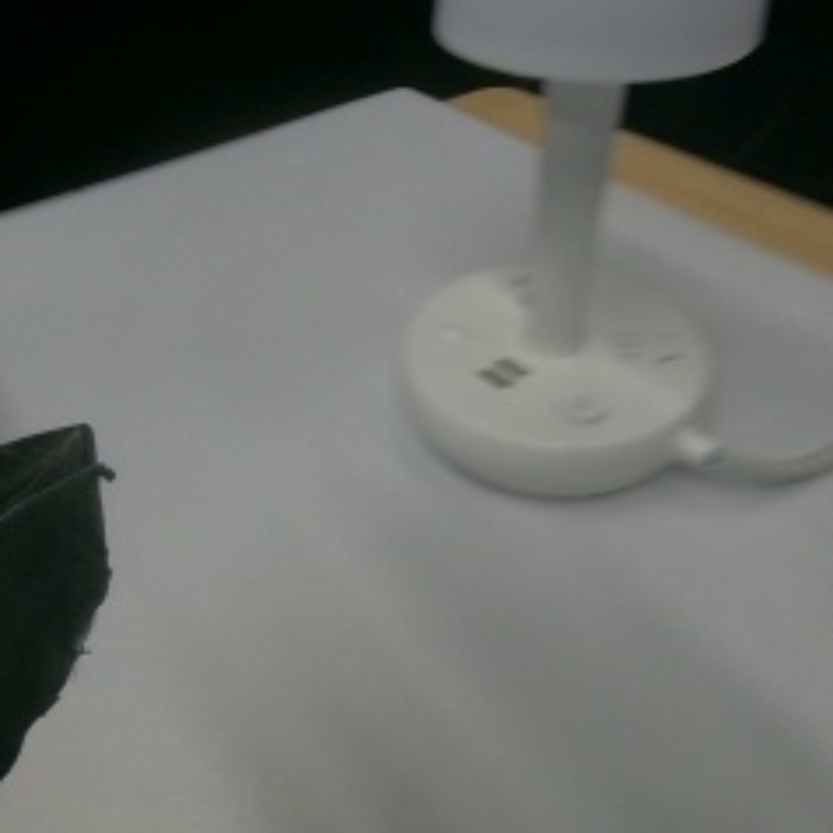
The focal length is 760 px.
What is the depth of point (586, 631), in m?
0.232
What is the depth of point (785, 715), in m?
0.210
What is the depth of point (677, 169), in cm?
49.6
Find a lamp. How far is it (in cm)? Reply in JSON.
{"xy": [558, 369], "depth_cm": 27.7}
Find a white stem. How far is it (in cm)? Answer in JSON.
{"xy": [582, 106], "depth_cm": 21.9}
